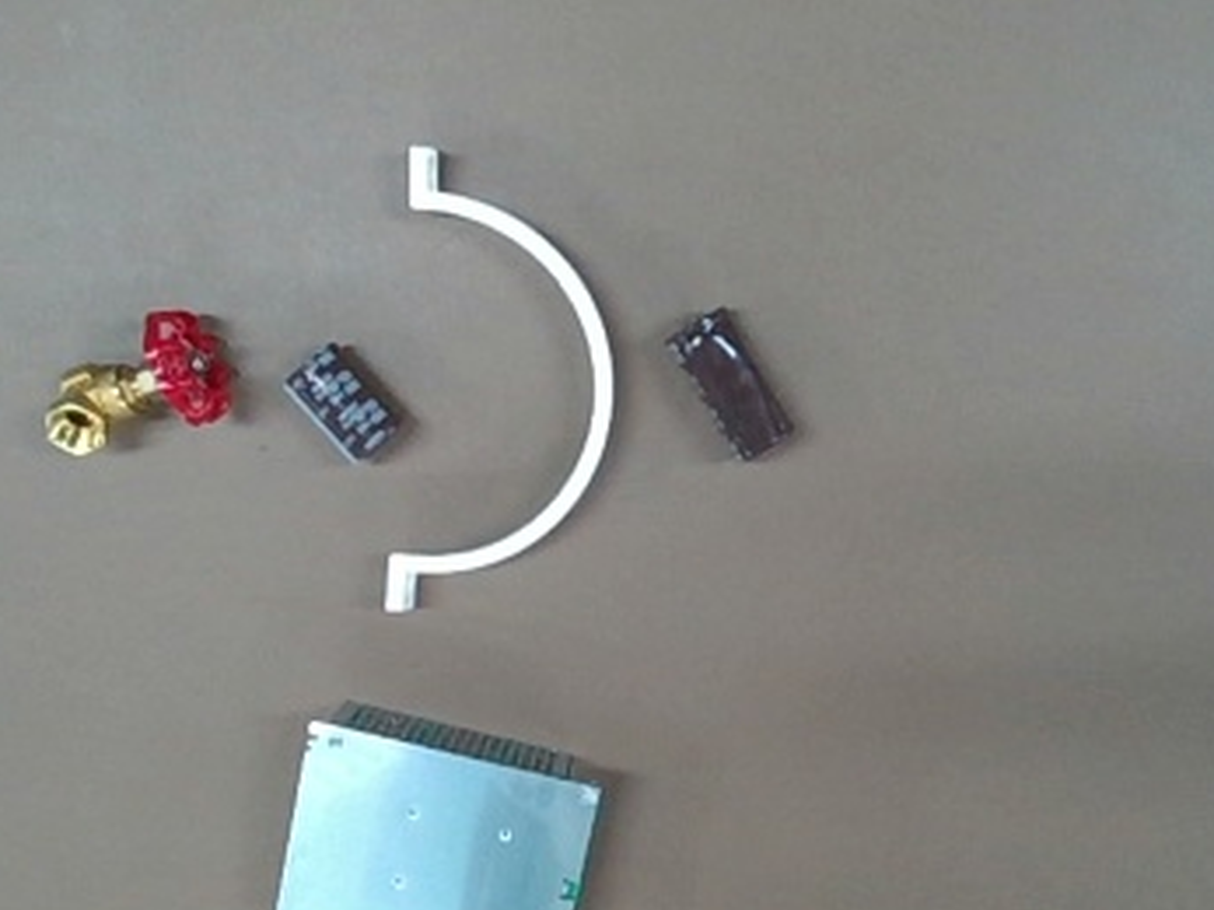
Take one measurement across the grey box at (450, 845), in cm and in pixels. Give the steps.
Real span ≈ 13.0 cm
Endpoints: (294, 809), (580, 875)
Span in the image = √((580 - 294)² + (875 - 809)²) = 294 px
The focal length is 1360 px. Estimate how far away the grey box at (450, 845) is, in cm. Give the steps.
Depth = focal length × real span / span in the image = 1360 × 13.0 / 294 = 60.1 cm
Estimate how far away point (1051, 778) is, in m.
0.620
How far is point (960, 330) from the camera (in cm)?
58.5
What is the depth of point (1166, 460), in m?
0.592
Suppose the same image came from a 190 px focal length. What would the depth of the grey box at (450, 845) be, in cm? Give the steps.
Depth = focal length × real span / span in the image = 190 × 13.0 / 294 = 8.4 cm
